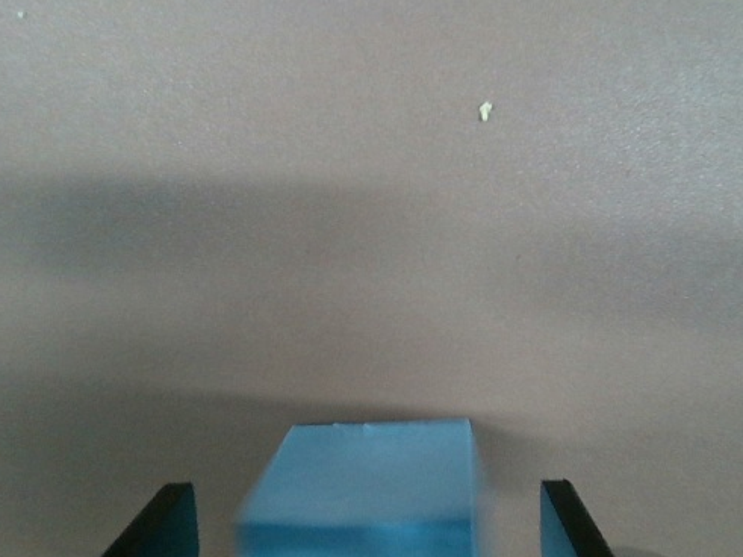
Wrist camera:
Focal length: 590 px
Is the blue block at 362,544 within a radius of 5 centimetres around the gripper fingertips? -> yes
